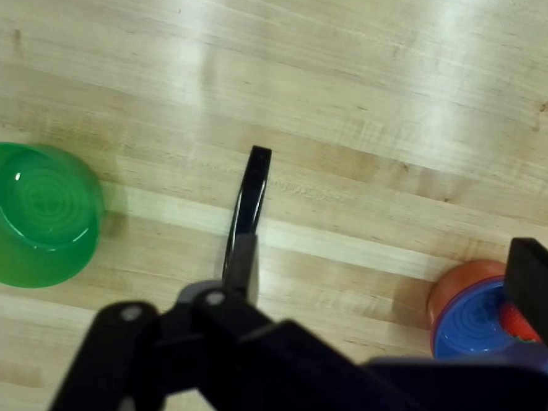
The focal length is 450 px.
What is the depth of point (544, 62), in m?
0.361
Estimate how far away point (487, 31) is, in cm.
35.2
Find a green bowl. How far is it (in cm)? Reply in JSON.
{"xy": [18, 194], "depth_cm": 37.9}
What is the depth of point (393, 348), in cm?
45.3
